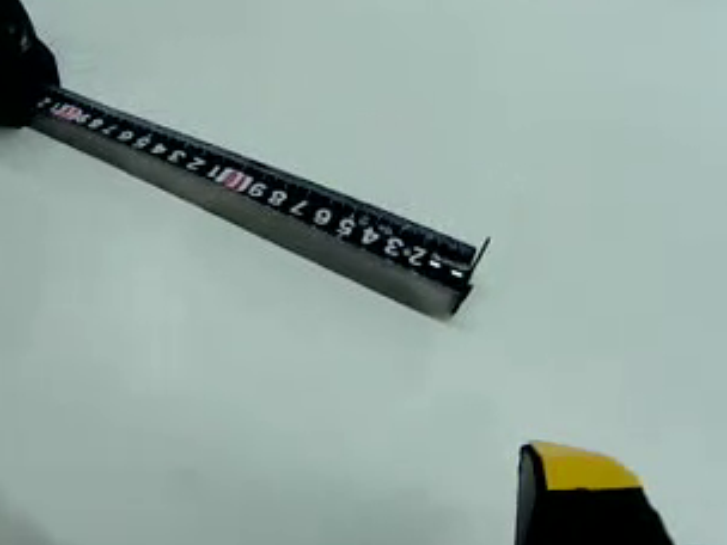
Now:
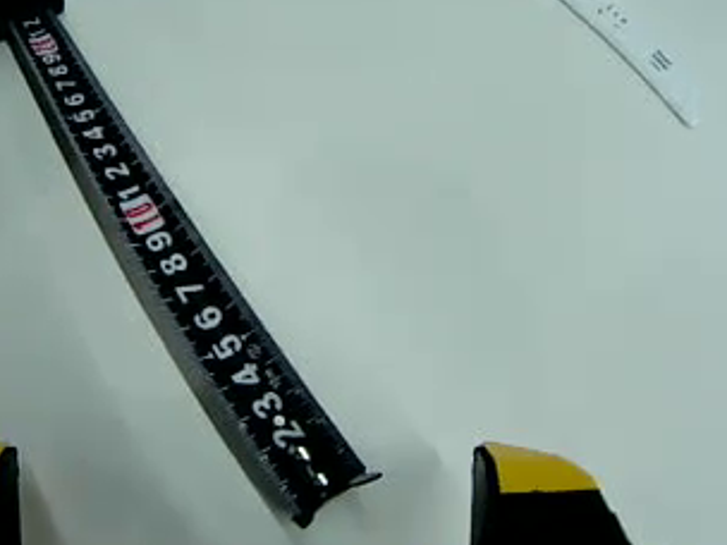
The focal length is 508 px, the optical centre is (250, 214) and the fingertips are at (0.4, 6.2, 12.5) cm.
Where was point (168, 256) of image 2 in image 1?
[270, 195]
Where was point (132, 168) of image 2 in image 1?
[205, 157]
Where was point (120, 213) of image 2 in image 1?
[221, 184]
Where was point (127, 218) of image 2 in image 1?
[227, 185]
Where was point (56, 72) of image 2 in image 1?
[95, 125]
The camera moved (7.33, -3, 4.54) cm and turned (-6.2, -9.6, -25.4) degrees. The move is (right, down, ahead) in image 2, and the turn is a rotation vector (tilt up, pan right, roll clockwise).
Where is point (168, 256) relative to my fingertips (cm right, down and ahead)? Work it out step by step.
Match in image 1: (270, 195)
Lens distortion: small
Without the rotation = (270, 195) rotated by (6.2, 9.6, 25.4) degrees = (373, 170)
Disparity in x = 373 - 168 = 205 px
Pixels from centre = 373 - 250 = 123 px
Depth = (focal length * move right - pixels from centre * move ahead) / disparity = (508 * 7.33 - 123 * 4.54) / 205 = (3723.64 - 558.42) / 205 = 3165.22 / 205 = 15.4 cm
Right of the camera = (x - centre x) * depth / focal length = (168 - 250) * 15.4 / 508 = -2.5 cm
Down from the camera = (y - centre y) * depth / focal length = (256 - 214) * 15.4 / 508 = 1.3 cm
Offset = (right, down, depth) - fingertips = (-2.5, 1.3, 15.4) - (0.4, 6.2, 12.5) = (-2.9, -4.9, 2.9) cm
Between the fingers? no
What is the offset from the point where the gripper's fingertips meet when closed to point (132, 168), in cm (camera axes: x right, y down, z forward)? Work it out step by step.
Match in image 1: (205, 157)
Lens distortion: small
Without the rotation = (205, 157) rotated by (6.2, 9.6, 25.4) degrees = (329, 106)
Disparity in x = 329 - 132 = 197 px
Pixels from centre = 329 - 250 = 79 px
Depth = (focal length * move right - pixels from centre * move ahead) / disparity = (508 * 7.33 - 79 * 4.54) / 197 = (3723.64 - 358.66) / 197 = 3364.98 / 197 = 17.1 cm
Right of the camera = (x - centre x) * depth / focal length = (132 - 250) * 17.1 / 508 = -4.0 cm
Down from the camera = (y - centre y) * depth / focal length = (168 - 214) * 17.1 / 508 = -1.5 cm
Offset = (right, down, depth) - fingertips = (-4.0, -1.5, 17.1) - (0.4, 6.2, 12.5) = (-4.4, -7.7, 4.6) cm
Between the fingers? no
